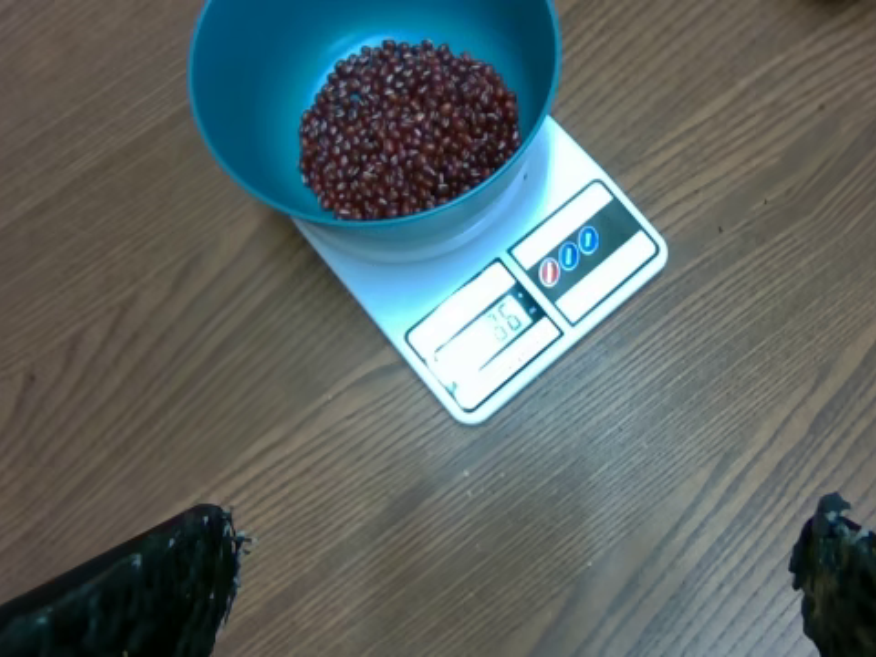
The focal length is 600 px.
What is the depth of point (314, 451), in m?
0.33
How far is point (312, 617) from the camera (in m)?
0.31
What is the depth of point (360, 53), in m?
0.34
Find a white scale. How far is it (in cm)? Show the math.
Pixel: (482, 298)
Opposite edges: (382, 328), (589, 157)
Size in the image = √((589 − 382)² + (328 − 157)²) = 268 px
Real size ≈ 15.2 cm
Distance = focal length × real size ÷ size in the image = 600 × 15.2 ÷ 268 = 34.0 cm
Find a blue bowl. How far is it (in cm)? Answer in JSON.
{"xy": [269, 48], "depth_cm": 30.5}
